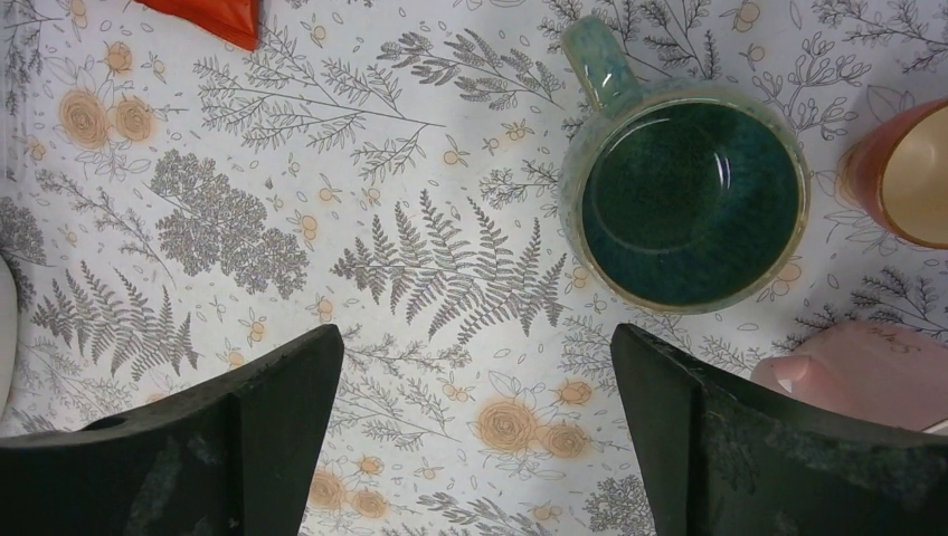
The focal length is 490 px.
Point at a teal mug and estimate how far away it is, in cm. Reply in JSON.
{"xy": [685, 189], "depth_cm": 26.2}
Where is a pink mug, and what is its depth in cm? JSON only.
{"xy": [866, 371], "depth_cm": 21.8}
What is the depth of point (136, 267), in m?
0.364
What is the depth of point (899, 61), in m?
0.236
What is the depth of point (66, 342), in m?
0.402
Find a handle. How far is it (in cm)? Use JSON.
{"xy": [590, 45], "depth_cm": 19.7}
